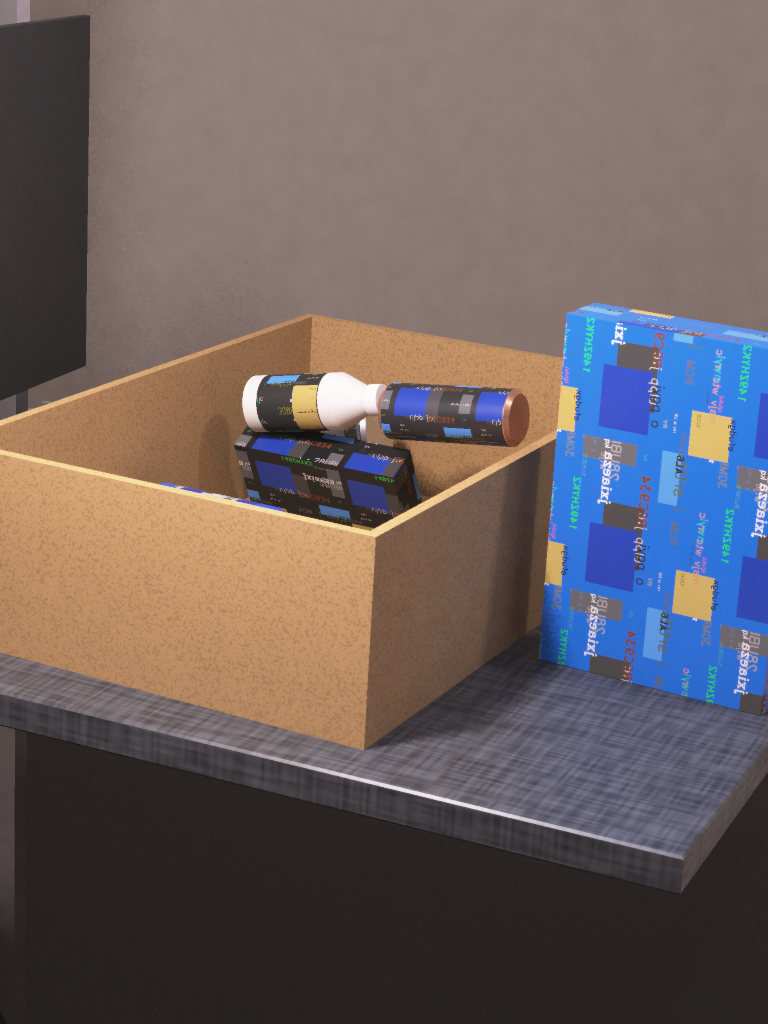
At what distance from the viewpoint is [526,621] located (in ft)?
6.271

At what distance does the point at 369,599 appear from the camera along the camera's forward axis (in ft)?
5.342

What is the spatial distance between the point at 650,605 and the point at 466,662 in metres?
0.157

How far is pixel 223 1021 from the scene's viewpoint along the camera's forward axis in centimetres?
275.4

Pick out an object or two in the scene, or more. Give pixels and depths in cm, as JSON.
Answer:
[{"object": "box", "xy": [328, 476], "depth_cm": 209.0}]

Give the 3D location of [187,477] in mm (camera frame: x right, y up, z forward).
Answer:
(-189, 33, 2120)

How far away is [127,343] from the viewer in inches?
168.98

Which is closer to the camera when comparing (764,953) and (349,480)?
(349,480)

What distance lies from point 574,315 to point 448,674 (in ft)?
1.004

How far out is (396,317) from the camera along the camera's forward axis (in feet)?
14.353

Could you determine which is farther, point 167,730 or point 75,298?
point 75,298

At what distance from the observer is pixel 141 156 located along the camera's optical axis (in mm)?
4184

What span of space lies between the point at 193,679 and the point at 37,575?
0.524ft

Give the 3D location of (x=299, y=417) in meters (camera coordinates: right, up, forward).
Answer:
(-0.079, 0.089, 2.070)

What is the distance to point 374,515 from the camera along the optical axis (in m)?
2.099

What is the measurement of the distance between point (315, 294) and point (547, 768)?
2.762 m

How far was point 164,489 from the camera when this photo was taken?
169.4 cm

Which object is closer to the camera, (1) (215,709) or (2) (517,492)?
(1) (215,709)
